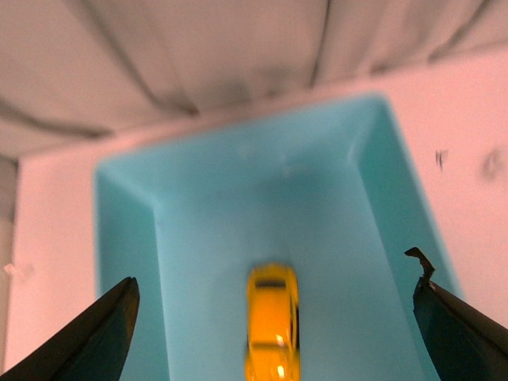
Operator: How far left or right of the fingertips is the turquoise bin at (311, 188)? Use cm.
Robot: From here, 6.8 centimetres right.
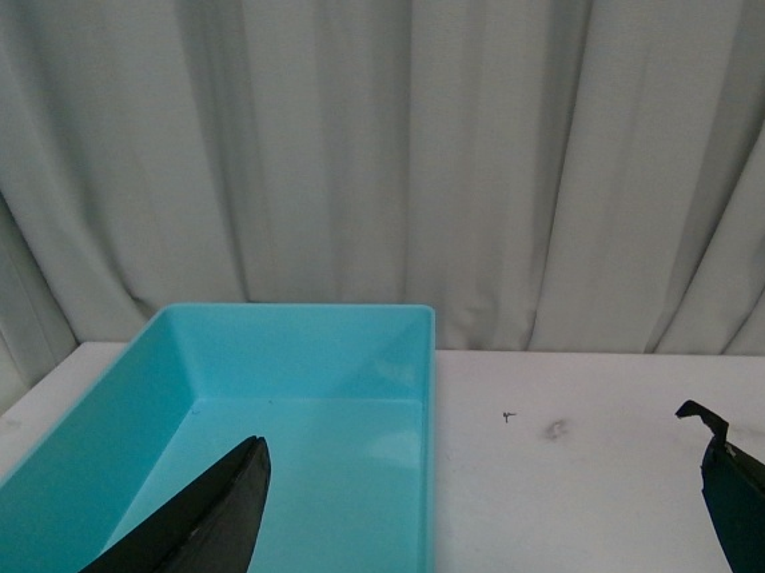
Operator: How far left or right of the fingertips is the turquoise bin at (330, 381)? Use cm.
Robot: From here, 10.1 centimetres left.
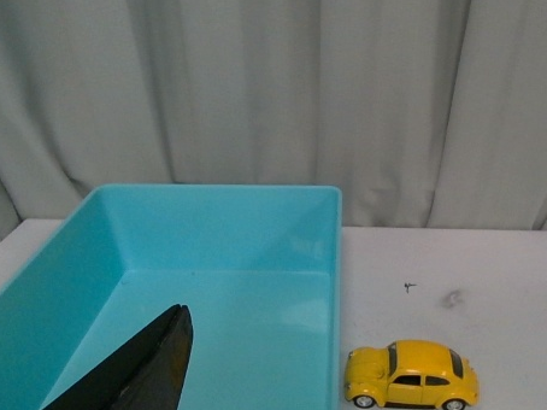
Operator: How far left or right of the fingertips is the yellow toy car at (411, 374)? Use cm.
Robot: From here, 4.9 centimetres right.
